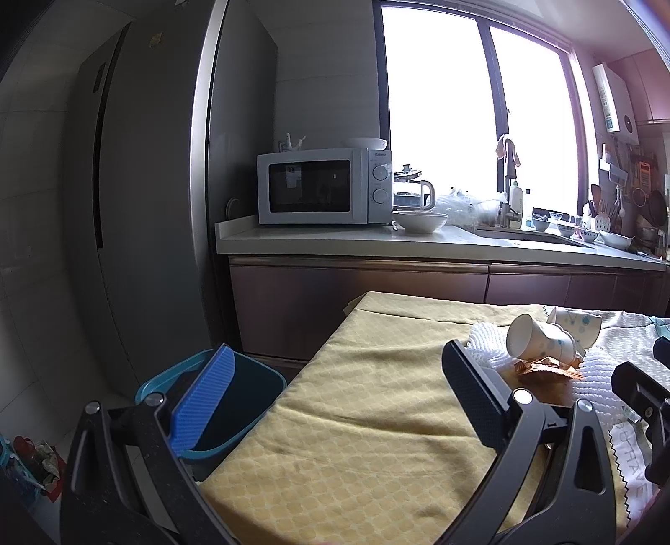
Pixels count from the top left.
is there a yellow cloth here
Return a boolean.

true

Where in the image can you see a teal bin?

column 256, row 403

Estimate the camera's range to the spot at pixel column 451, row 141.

113.7cm

